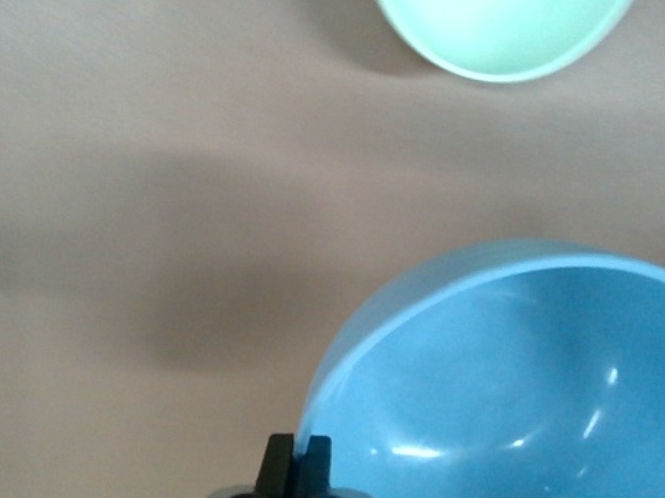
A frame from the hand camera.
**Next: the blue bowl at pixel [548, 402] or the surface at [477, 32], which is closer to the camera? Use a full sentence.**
Of the blue bowl at pixel [548, 402] and the surface at [477, 32], nearest the camera position is the blue bowl at pixel [548, 402].

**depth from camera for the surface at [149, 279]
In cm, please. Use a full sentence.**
The camera sees the surface at [149, 279] at a depth of 32.4 cm.

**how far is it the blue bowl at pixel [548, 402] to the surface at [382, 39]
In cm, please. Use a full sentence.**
The surface at [382, 39] lies at a distance from the blue bowl at pixel [548, 402] of about 21.0 cm.

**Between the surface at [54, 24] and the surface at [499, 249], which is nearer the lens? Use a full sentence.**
From the camera's viewpoint, the closer of the surface at [499, 249] and the surface at [54, 24] is the surface at [499, 249].

